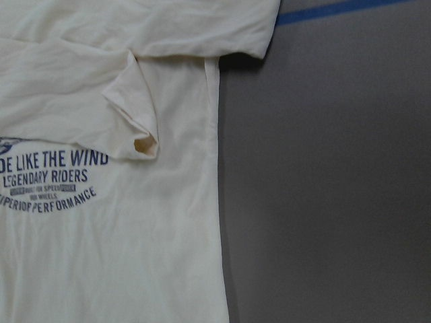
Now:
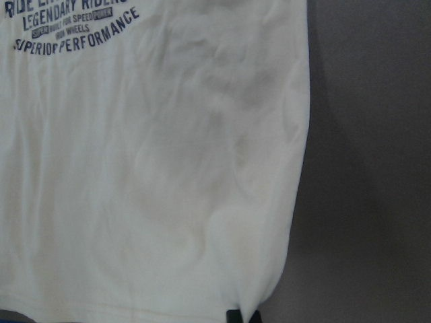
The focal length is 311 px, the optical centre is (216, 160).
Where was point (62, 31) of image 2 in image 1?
[35, 196]
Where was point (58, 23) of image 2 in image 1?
[32, 188]
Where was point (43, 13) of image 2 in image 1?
[20, 177]
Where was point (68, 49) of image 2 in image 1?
[39, 211]
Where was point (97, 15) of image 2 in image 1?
[64, 188]
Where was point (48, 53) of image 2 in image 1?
[23, 209]
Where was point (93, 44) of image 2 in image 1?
[60, 208]
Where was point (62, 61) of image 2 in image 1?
[35, 219]
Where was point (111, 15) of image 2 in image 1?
[74, 190]
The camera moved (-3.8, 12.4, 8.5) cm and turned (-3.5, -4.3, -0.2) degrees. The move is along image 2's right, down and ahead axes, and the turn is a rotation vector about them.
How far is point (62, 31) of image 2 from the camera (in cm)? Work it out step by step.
Match in image 1: (35, 196)
Lens distortion: small
Corrected for the turn = (35, 196) rotated by (3.5, 4.3, 0.2) degrees = (66, 175)
Shift in y = 175 − 31 = 144 px
Pixels from centre = 175 − 160 = 15 px
Depth = (focal length × move down − pixels from centre × move ahead) / shift = (311 × 12.4 − 15 × 8.5) / 144 = (3856.4 − 127.5) / 144 = 3728.9 / 144 = 25.9 cm
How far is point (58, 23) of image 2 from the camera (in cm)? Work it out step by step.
Match in image 1: (32, 188)
Lens distortion: small
Corrected for the turn = (32, 188) rotated by (3.5, 4.3, 0.2) degrees = (63, 168)
Shift in y = 168 − 23 = 145 px
Pixels from centre = 168 − 160 = 8 px
Depth = (focal length × move down − pixels from centre × move ahead) / shift = (311 × 12.4 − 8 × 8.5) / 145 = (3856.4 − 68) / 145 = 3788.4 / 145 = 26.1 cm
